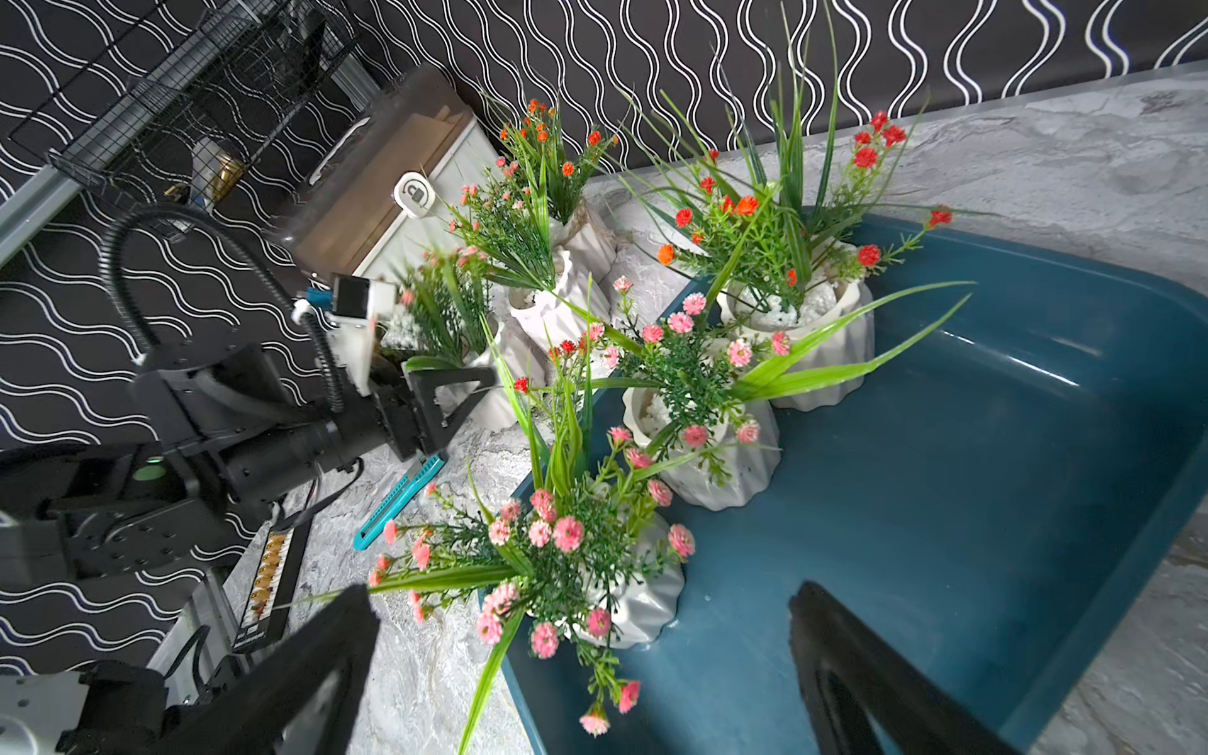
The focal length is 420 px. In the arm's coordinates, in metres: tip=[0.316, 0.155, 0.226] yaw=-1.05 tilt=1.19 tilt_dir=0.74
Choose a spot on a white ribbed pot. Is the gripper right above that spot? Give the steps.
White ribbed pot: pixel (643, 601)
Spot straight below the gripper: (771, 685)
Gap right in the picture ≈ -0.059 m
Gap up in the picture ≈ 0.040 m
Picture right, in the arm's axes = (cos(yaw), sin(yaw)) = (cos(-1.05), sin(-1.05)) = (0.498, -0.867)
Picture up, in the arm's axes = (-sin(yaw), cos(yaw)) = (0.867, 0.498)
Move = gap right × picture right + gap up × picture up = -0.059 × (0.498, -0.867) + 0.040 × (0.867, 0.498) = (0.005, 0.071) m
New position = tip + move = (0.316, 0.155) + (0.005, 0.071) = (0.321, 0.226) m
Length of the move = √(0.005² + 0.071²) = 0.071 m
Lined up (within 0.02 m)? 0.071 ≥ 0.02, so no
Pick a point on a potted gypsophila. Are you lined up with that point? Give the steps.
Potted gypsophila: pixel (576, 559)
Spot straight below the gripper: (771, 685)
Gap right in the picture ≈ -0.048 m
Gap up in the picture ≈ 0.035 m
Picture right, in the arm's axes = (cos(yaw), sin(yaw)) = (cos(-1.05), sin(-1.05)) = (0.498, -0.867)
Picture up, in the arm's axes = (-sin(yaw), cos(yaw)) = (0.867, 0.498)
Move = gap right × picture right + gap up × picture up = -0.048 × (0.498, -0.867) + 0.035 × (0.867, 0.498) = (0.006, 0.059) m
New position = tip + move = (0.316, 0.155) + (0.006, 0.059) = (0.322, 0.214) m
Length of the move = √(0.006² + 0.059²) = 0.059 m
Lined up (within 0.02 m)? 0.059 ≥ 0.02, so no
